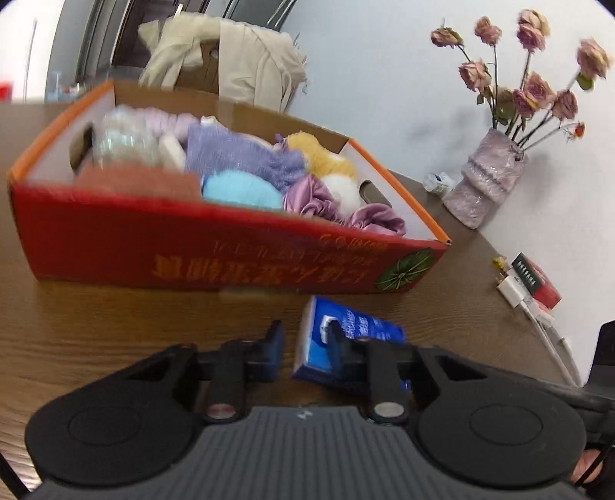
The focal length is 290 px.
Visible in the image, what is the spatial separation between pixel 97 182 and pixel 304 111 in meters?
1.556

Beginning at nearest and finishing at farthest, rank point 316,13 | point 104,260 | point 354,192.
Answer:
point 104,260
point 354,192
point 316,13

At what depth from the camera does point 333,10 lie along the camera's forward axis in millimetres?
1289

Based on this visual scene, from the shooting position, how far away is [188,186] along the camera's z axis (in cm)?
18.6

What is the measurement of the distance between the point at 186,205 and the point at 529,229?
2.289 feet

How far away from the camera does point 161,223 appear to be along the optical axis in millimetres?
123

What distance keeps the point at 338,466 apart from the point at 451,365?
56 mm

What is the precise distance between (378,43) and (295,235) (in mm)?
1271

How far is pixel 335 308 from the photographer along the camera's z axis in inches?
6.80

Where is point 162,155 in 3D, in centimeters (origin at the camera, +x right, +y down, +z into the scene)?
(-12.0, -8.4, 20.7)

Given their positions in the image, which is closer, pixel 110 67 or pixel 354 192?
pixel 354 192

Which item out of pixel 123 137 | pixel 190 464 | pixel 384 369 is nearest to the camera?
pixel 190 464

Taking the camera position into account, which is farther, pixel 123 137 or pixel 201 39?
pixel 201 39

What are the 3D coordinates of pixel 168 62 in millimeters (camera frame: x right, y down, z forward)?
(-403, -564, 622)

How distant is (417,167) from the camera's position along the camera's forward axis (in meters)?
0.830

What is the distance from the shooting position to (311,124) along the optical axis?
0.338 m

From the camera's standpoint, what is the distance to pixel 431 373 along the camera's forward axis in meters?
0.073

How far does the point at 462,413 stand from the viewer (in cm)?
5.2

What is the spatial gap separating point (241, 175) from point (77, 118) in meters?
0.144

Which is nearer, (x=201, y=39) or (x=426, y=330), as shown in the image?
(x=426, y=330)

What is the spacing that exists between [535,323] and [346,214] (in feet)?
1.414

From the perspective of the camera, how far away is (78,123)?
14.5 cm

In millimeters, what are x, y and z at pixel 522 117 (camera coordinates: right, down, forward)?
(437, -280, 406)
